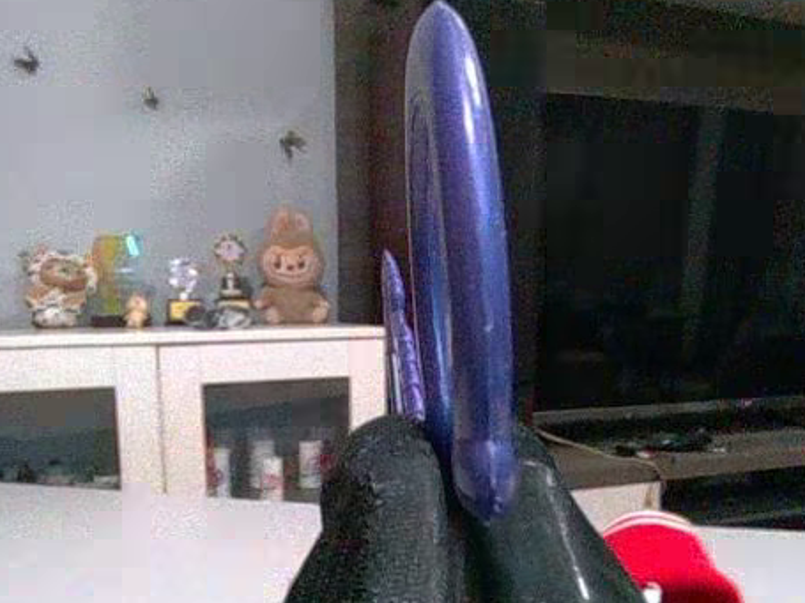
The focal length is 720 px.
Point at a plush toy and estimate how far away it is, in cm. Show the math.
Position in the image: (292, 264)
Edges: (260, 266), (322, 266)
Size in the image = 322 - 260 = 62 px
True size ≈ 11.9 cm
Distance = focal length * true size / size in the image = 720 * 11.9 / 62 = 138.2 cm
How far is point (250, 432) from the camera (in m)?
1.173
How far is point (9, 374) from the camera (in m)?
1.013
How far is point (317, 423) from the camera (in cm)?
119.9
